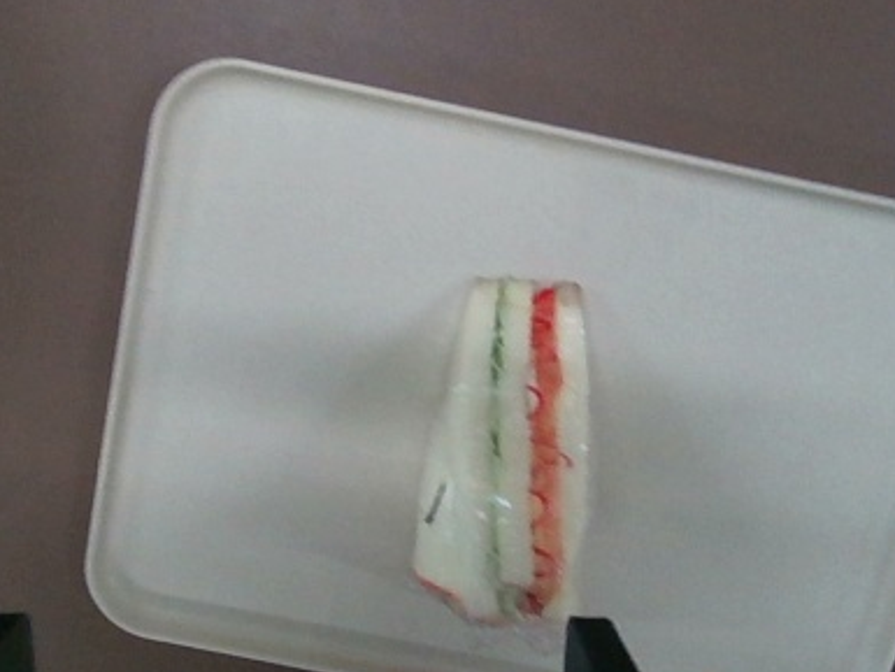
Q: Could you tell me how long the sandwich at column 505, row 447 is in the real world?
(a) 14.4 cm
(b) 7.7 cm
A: a
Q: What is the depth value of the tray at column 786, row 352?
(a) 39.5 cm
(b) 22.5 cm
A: a
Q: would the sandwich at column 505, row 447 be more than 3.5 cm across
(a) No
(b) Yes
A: b
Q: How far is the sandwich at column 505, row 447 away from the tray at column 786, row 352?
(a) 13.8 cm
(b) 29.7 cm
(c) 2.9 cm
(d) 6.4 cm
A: a
